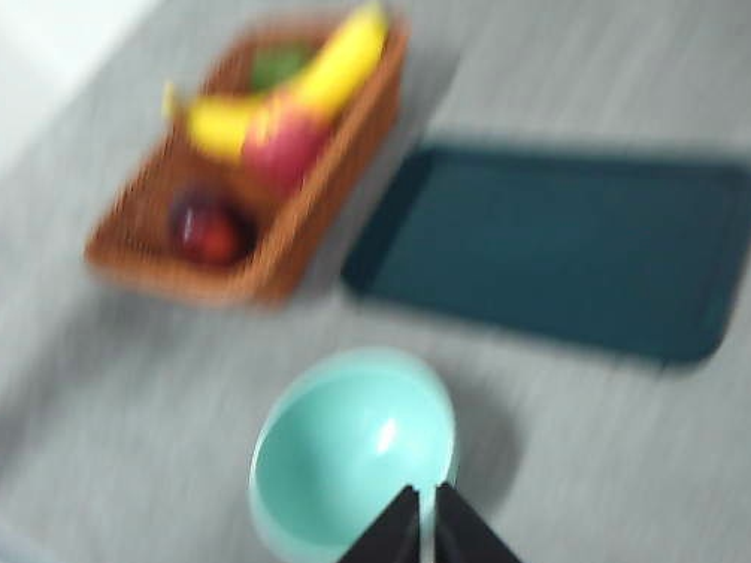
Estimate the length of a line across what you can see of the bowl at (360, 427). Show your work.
Actual span ≈ 12.8 cm
Edge pixels: (249, 501), (450, 402)
Span in the image = √((450 - 249)² + (501 - 402)²) = 224 px
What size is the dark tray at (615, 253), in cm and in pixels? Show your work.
Actual span ≈ 26.2 cm
Edge pixels: (384, 200), (740, 268)
Span in the image = √((740 - 384)² + (268 - 200)²) = 362 px
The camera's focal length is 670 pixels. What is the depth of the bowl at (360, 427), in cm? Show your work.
Depth = focal length × actual span / span in the image = 670 × 12.8 / 224 = 38.3 cm
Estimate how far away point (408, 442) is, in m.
0.412
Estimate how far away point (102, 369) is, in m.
0.550
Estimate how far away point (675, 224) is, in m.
0.425
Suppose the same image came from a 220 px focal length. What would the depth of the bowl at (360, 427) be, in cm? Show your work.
Depth = focal length × actual span / span in the image = 220 × 12.8 / 224 = 12.6 cm
